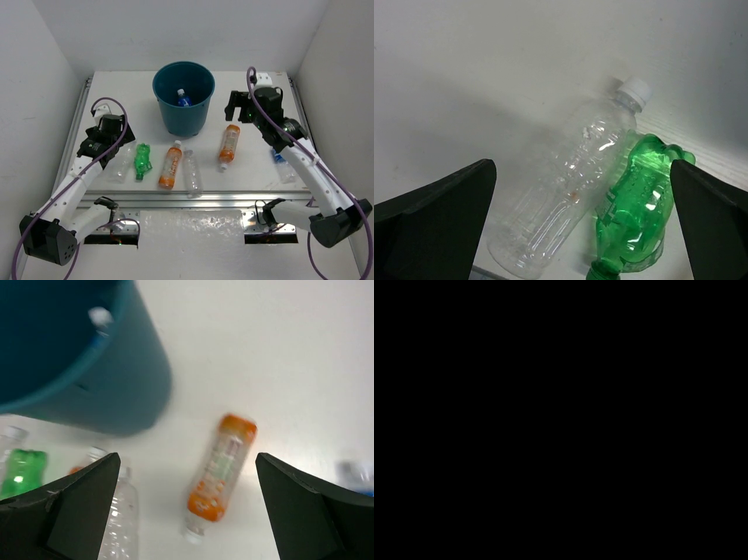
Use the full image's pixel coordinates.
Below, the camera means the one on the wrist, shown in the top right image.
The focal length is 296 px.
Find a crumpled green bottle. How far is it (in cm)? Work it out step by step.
Position in the image: (641, 205)
Edge pixels: (600, 205), (664, 228)
Size in pixels = sqrt((664 - 600)^2 + (228 - 205)^2) = 68 px
True size: about 6.3 cm
Depth = focal length * true size / size in pixels = 296 * 6.3 / 68 = 27.4 cm
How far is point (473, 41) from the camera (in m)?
0.307
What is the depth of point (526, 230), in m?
0.304
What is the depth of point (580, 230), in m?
0.312
